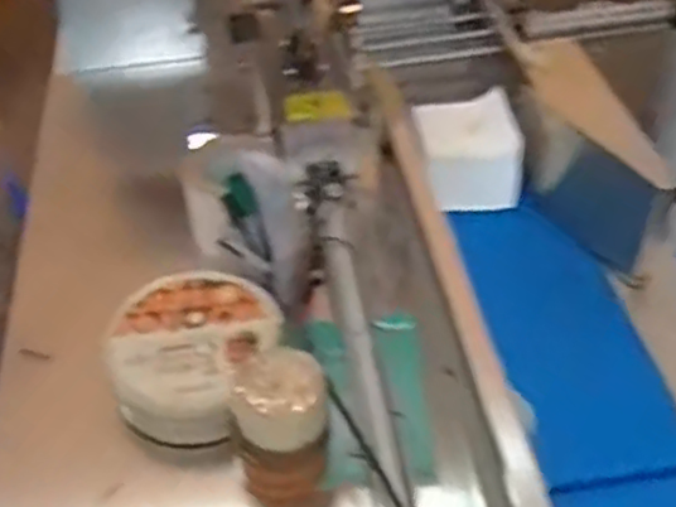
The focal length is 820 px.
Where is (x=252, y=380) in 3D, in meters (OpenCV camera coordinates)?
(-0.076, 0.113, 0.728)

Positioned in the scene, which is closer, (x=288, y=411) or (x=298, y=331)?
(x=288, y=411)

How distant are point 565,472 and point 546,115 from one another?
0.414 metres

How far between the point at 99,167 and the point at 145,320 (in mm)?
535

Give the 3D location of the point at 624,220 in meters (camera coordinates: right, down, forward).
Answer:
(0.325, -0.038, 0.931)

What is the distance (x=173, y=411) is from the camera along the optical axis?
801 mm

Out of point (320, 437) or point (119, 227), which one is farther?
point (119, 227)

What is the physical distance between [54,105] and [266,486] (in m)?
0.773

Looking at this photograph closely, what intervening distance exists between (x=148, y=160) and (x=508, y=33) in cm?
62.2

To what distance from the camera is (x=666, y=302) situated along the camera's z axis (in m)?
0.943

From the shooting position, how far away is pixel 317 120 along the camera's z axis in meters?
1.125

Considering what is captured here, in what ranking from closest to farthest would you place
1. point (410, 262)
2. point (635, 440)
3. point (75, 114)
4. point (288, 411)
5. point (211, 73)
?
point (288, 411), point (635, 440), point (410, 262), point (211, 73), point (75, 114)

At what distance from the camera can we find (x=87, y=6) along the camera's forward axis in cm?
135.3

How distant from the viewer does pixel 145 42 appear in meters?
1.414

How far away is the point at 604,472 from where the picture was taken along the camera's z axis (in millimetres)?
817

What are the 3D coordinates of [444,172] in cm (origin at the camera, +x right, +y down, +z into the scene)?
(13.7, -10.5, 105.5)

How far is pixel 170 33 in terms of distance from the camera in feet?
4.623

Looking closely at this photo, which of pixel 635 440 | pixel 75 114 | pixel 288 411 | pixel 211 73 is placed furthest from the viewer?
pixel 75 114

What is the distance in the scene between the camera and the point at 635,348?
0.866 meters

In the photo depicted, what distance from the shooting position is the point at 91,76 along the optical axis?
1301 mm

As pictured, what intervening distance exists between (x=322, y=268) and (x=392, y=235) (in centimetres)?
13.7

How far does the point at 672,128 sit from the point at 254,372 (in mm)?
1427

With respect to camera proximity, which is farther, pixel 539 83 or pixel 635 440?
pixel 539 83
